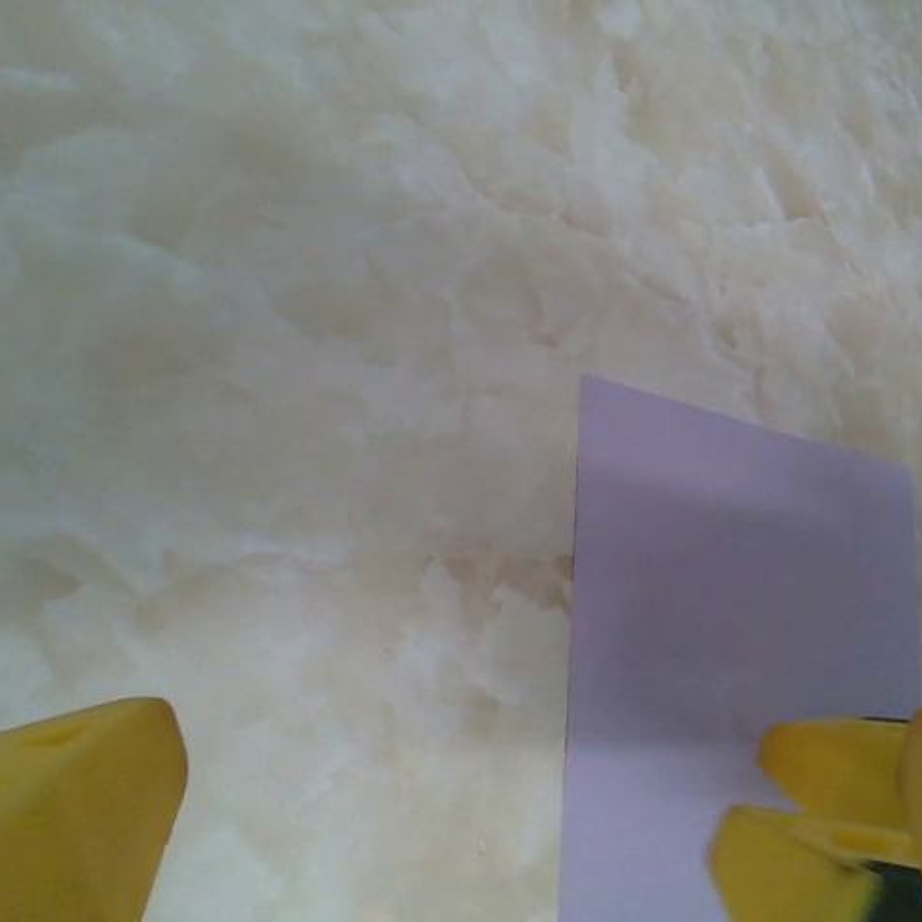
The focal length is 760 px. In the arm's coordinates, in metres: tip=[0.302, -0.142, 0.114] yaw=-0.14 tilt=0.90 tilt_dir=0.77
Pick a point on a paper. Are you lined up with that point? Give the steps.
Paper: pixel (746, 552)
Spot straight below the gripper: (272, 689)
Offset right in the image ≈ 0.166 m
Offset up in the image ≈ 0.043 m
Image right, in the arm's axes = (cos(yaw), sin(yaw)) = (cos(-0.14), sin(-0.14)) = (0.990, -0.140)
Image up, in the arm's axes = (-sin(yaw), cos(yaw)) = (0.140, 0.990)
Move = offset right * image right + offset up * image up = 0.166 * (0.990, -0.140) + 0.043 * (0.140, 0.990) = (0.170, 0.019) m
Target = tip + move = (0.302, -0.142) + (0.170, 0.019) = (0.472, -0.123) m
Distance to move = sqrt(0.170^2 + 0.019^2) = 0.171 m
Lined up (within 0.02 m)? 0.171 >= 0.02, so no
